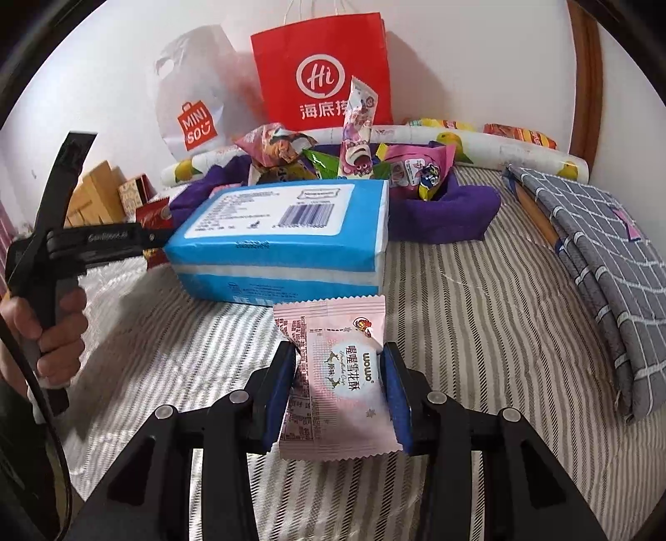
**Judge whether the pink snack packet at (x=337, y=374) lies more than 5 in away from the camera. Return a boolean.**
False

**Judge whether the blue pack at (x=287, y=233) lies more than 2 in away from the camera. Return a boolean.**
True

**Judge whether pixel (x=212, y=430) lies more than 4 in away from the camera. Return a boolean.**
False

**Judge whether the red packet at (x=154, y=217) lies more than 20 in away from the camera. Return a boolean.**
False

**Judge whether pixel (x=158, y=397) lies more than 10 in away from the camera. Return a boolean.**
False

